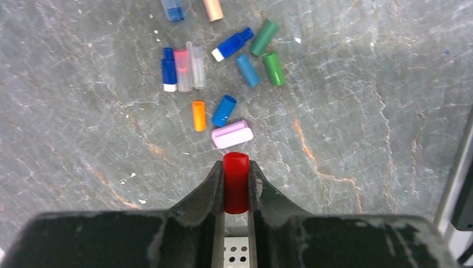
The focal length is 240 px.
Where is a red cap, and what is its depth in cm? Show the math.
Location: (235, 159)
Edges: (236, 152), (236, 214)
Span in pixels = 214 - 152 = 62 px
Physical span ≈ 3.2 cm
Depth = focal length · physical span / span in pixels = 240 · 3.2 / 62 = 12.4 cm
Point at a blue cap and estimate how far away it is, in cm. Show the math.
Location: (247, 70)
Edges: (239, 56), (255, 85)
Span in pixels = √((255 - 239)² + (85 - 56)²) = 33 px
Physical span ≈ 3.0 cm
Depth = focal length · physical span / span in pixels = 240 · 3.0 / 33 = 21.8 cm
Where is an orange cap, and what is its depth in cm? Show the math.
Location: (197, 104)
Edges: (198, 101), (200, 130)
Span in pixels = √((200 - 198)² + (130 - 101)²) = 29 px
Physical span ≈ 3.2 cm
Depth = focal length · physical span / span in pixels = 240 · 3.2 / 29 = 26.5 cm
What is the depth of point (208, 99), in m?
0.253
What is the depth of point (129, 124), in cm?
27.8
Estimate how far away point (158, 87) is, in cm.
25.2
